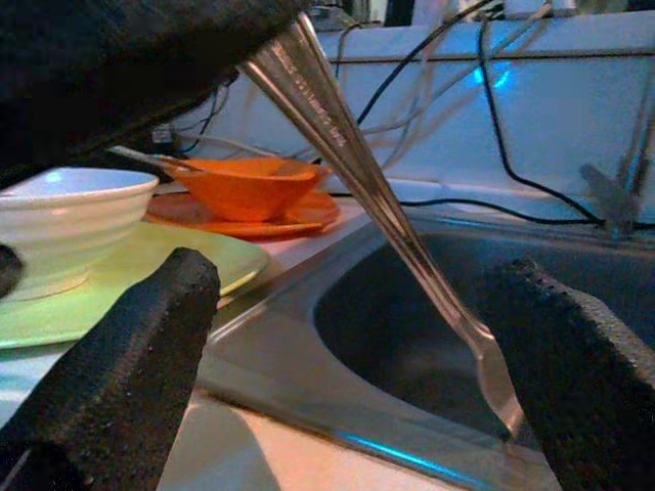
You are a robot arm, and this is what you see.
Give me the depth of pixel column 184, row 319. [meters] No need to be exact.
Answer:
~0.08 m
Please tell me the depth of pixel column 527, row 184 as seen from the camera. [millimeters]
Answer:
~462 mm
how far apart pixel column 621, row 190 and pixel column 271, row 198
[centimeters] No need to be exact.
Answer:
~36 cm
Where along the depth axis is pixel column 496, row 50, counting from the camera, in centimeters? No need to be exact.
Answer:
~46 cm
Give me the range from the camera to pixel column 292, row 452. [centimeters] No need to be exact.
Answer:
~13 cm
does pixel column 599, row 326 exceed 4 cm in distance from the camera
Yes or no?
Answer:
yes
